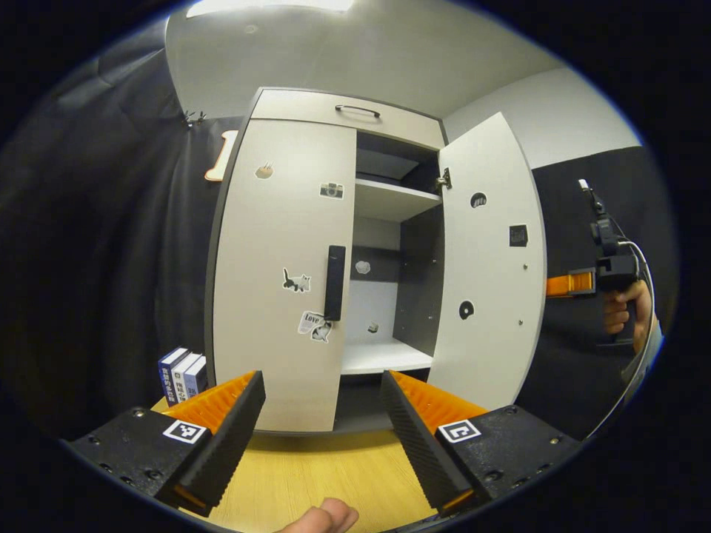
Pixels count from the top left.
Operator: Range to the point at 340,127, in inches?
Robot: about 18.2 inches
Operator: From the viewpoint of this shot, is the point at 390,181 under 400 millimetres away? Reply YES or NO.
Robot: NO
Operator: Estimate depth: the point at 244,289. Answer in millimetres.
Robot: about 385 millimetres
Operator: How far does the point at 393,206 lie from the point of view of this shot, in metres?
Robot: about 0.638 metres
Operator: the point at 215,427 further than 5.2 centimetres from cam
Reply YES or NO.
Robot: YES
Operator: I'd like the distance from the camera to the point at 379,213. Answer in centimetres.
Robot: about 71.6 centimetres
